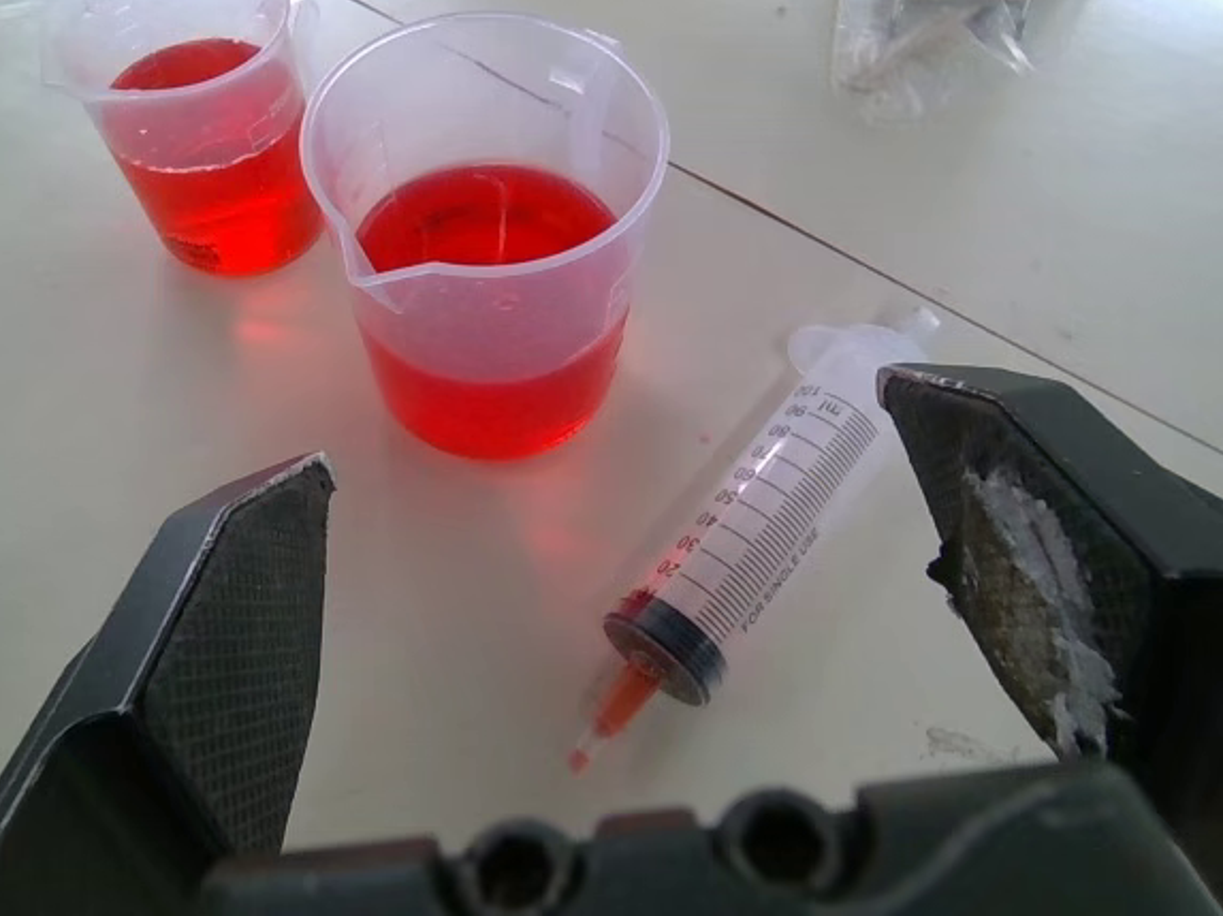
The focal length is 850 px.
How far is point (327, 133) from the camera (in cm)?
21.7
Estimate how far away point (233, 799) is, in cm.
6.7
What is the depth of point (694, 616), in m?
0.221
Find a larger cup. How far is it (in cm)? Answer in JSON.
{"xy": [479, 361], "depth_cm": 21.9}
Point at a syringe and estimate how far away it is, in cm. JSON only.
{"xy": [758, 526], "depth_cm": 24.1}
